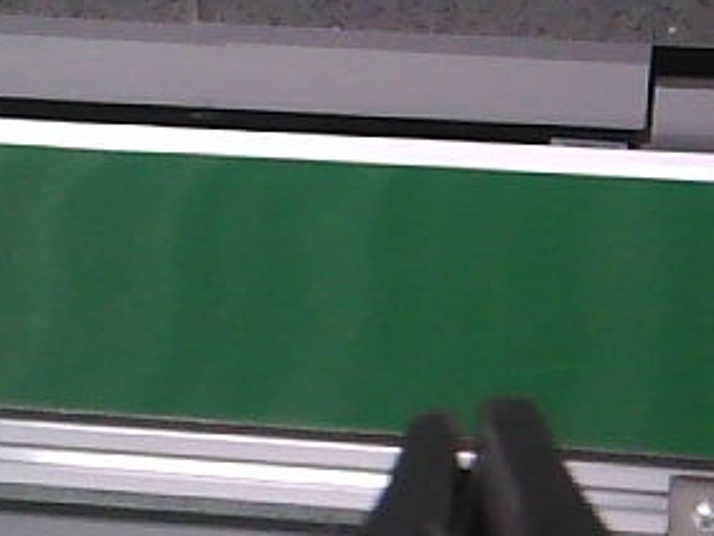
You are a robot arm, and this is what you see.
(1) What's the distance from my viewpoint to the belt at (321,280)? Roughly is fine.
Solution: roughly 374 millimeters
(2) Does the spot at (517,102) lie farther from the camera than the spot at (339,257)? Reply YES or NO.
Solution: YES
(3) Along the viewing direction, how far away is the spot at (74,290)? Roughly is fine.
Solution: roughly 374 millimeters
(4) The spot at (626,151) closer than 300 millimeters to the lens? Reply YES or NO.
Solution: NO
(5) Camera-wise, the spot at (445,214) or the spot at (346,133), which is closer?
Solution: the spot at (445,214)
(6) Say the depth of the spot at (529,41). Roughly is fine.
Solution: roughly 589 millimeters
